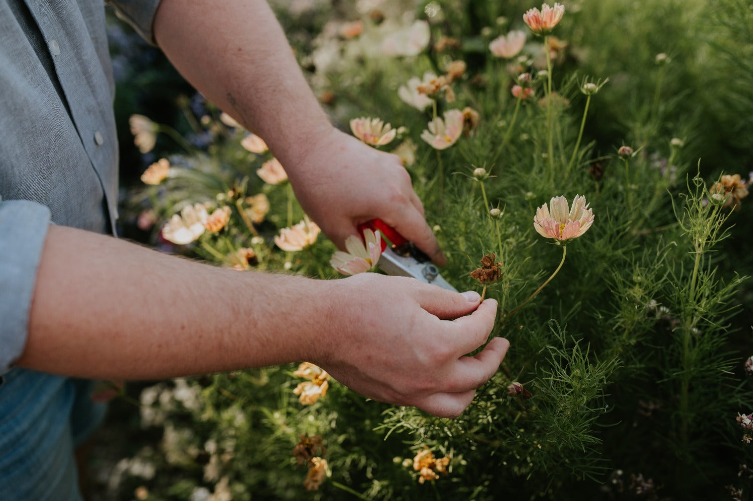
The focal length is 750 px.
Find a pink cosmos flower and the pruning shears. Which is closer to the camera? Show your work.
Pink cosmos flower: pixel (563, 219), depth ≈ 65.8 cm
Pruning shears: pixel (404, 256), depth ≈ 77.5 cm
Depths: 65.8 < 77.5
Closer: pink cosmos flower
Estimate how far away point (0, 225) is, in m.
0.549
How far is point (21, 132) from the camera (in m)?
0.673
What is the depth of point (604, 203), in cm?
84.0
